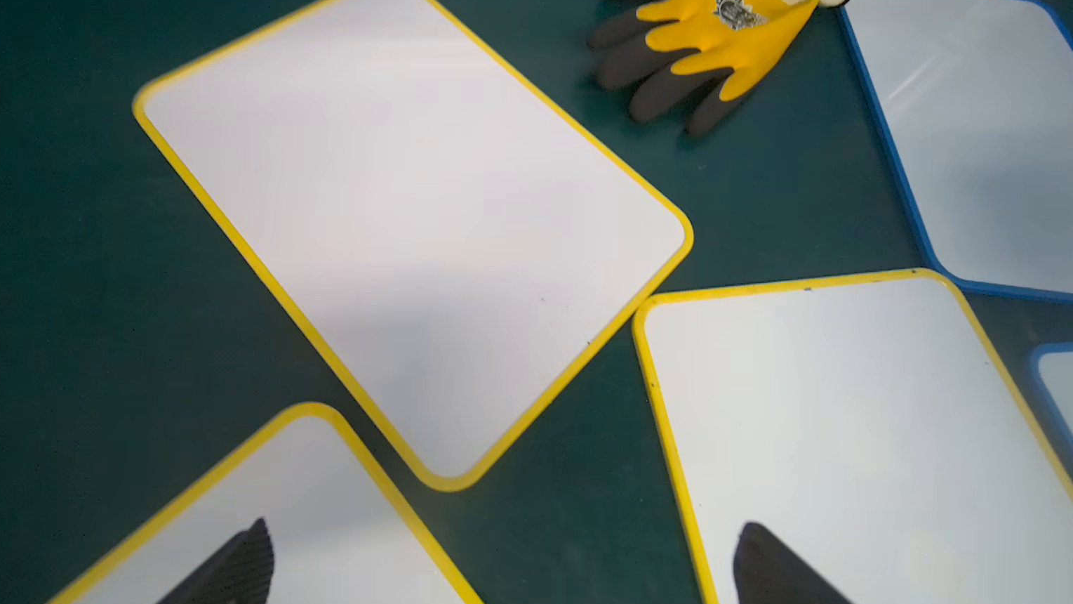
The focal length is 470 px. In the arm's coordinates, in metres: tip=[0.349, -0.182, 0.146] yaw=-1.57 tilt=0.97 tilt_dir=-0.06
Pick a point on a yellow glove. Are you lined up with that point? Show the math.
Yellow glove: pixel (723, 29)
Where the gripper would land if lowered straight down: (473, 530)
Gap right in the picture ≈ 0.167 m
Gap up in the picture ≈ 0.289 m
Picture right, in the arm's axes = (cos(yaw), sin(yaw)) = (cos(-1.57), sin(-1.57)) = (0.001, -1.000)
Picture up, in the arm's axes = (-sin(yaw), cos(yaw)) = (1.000, 0.001)
Move = gap right * picture right + gap up * picture up = 0.167 * (0.001, -1.000) + 0.289 * (1.000, 0.001) = (0.289, -0.167) m
Goal = tip + move = (0.349, -0.182) + (0.289, -0.167) = (0.638, -0.349) m
Length of the move = sqrt(0.289^2 + (-0.167)^2) = 0.334 m
Lined up (within 0.02 m)? 0.334 >= 0.02, so no
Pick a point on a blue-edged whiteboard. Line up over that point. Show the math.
Blue-edged whiteboard: pixel (1041, 204)
Where the gripper would land if lowered straight down: (473, 530)
Gap right in the picture ≈ 0.381 m
Gap up in the picture ≈ 0.182 m
Picture right, in the arm's axes = (cos(yaw), sin(yaw)) = (cos(-1.57), sin(-1.57)) = (0.001, -1.000)
Picture up, in the arm's axes = (-sin(yaw), cos(yaw)) = (1.000, 0.001)
Move = gap right * picture right + gap up * picture up = 0.381 * (0.001, -1.000) + 0.182 * (1.000, 0.001) = (0.182, -0.381) m
Goal = tip + move = (0.349, -0.182) + (0.182, -0.381) = (0.531, -0.563) m
Length of the move = sqrt(0.182^2 + (-0.381)^2) = 0.422 m
Lined up before the move (within 0.02 m)? 0.422 >= 0.02, so no
